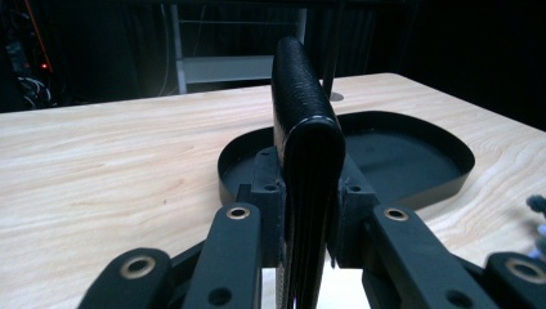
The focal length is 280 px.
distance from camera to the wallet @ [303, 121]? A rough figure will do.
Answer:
8cm
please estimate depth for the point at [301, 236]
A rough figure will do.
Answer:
9cm
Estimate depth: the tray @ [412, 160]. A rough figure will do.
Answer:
35cm
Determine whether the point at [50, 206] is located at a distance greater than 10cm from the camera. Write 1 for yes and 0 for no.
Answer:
1
